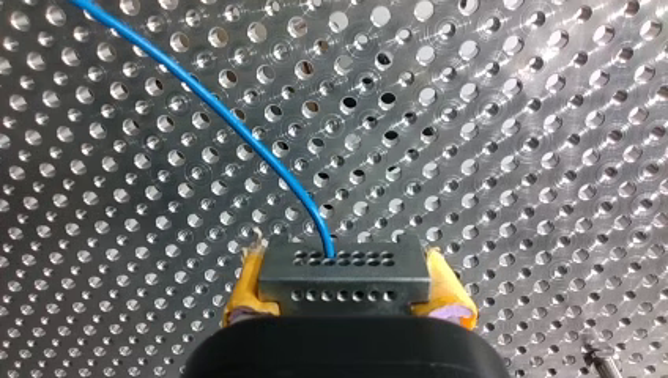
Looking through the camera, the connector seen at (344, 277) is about 11.4 cm away.
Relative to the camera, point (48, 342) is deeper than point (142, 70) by 9.9 cm.
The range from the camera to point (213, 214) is 28.2 cm.
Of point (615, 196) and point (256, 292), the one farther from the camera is point (615, 196).
